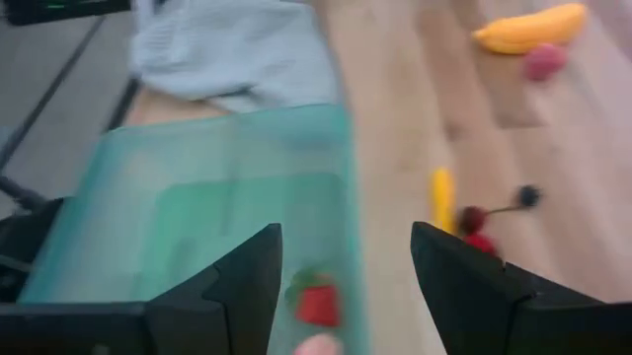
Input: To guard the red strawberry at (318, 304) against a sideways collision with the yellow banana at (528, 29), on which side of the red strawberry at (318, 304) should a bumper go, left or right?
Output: right
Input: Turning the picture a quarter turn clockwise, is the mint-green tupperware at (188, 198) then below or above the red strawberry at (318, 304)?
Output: above
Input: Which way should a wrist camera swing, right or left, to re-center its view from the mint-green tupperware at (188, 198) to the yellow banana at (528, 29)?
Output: right
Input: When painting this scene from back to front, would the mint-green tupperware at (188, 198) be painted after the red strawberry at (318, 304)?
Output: no
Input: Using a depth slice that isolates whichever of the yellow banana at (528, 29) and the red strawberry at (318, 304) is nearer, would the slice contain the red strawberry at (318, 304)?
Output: yes
